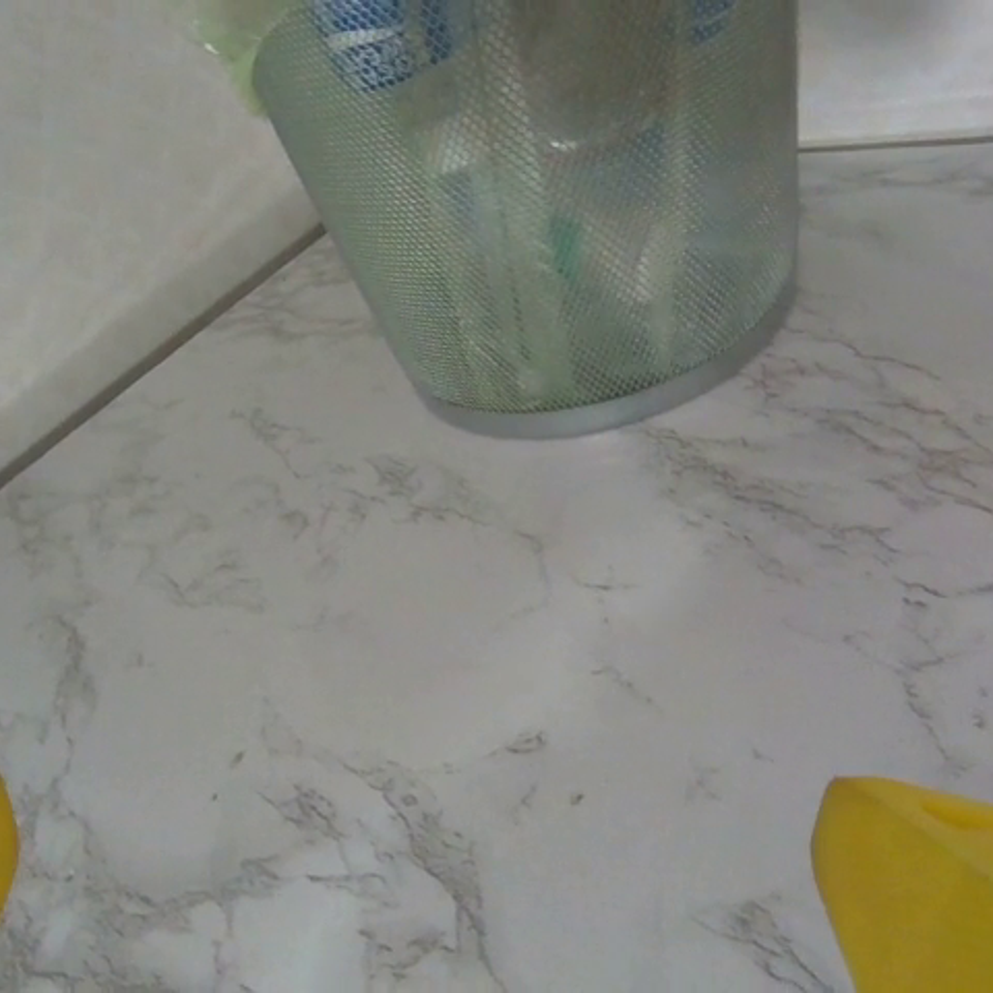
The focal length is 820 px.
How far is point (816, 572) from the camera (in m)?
0.283
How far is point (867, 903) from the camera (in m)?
0.084
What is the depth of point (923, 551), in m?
0.273
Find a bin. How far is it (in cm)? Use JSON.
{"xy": [576, 290], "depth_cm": 33.3}
